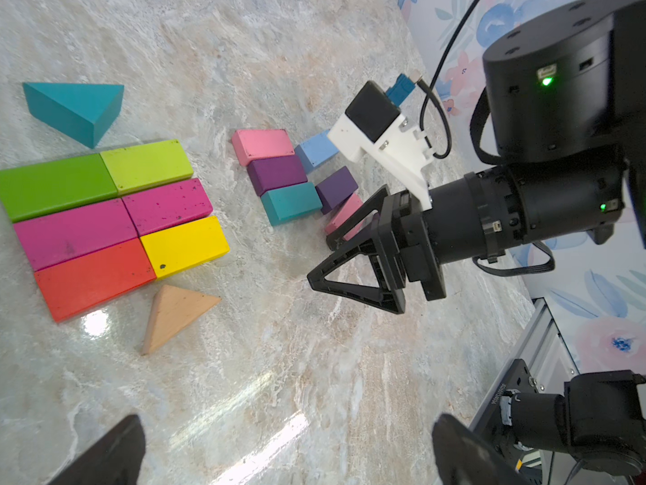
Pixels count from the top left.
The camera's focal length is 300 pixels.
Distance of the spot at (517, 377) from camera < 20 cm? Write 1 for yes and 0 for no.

0

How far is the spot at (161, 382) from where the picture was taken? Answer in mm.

Maybe 192 mm.

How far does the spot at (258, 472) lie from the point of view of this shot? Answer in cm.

I'd estimate 21.5 cm.

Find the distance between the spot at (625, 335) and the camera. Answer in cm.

Depth: 59.3 cm.

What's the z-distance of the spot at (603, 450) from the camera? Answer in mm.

It's 343 mm away.

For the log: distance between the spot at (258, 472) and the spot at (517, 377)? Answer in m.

The distance is about 0.429 m.

